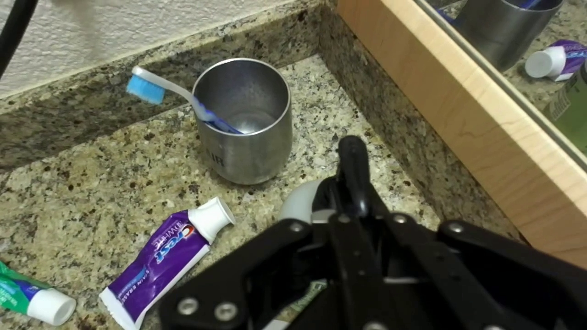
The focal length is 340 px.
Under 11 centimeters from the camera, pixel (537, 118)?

no

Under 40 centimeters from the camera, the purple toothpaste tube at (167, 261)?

yes

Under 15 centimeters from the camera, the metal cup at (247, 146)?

no

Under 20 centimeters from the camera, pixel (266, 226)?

no

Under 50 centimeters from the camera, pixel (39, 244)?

yes

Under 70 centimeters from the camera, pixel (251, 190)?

yes

